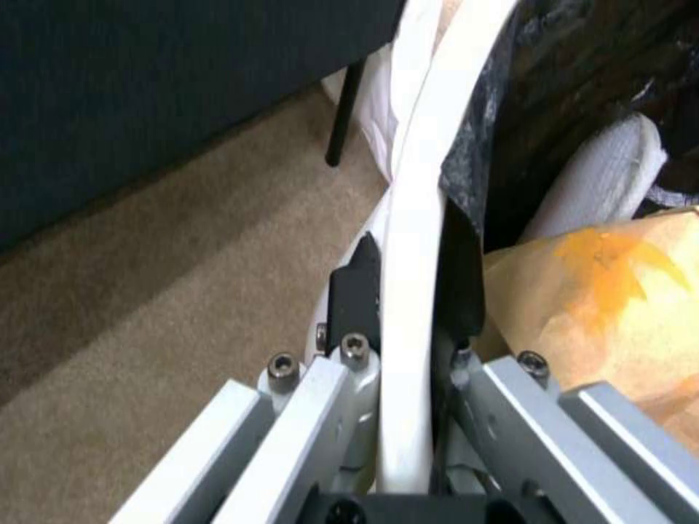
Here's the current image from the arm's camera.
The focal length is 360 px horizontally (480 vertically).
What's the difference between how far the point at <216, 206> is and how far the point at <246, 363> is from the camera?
around 8.2 centimetres

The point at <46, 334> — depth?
around 41.9 centimetres

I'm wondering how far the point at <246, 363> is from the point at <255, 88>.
around 26.6 centimetres

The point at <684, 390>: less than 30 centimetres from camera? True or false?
true

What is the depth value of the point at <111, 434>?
around 40.0 centimetres

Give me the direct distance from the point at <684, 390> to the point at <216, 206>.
around 55.5 centimetres

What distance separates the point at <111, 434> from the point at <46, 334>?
around 12.4 centimetres

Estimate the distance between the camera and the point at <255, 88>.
around 36.4 centimetres

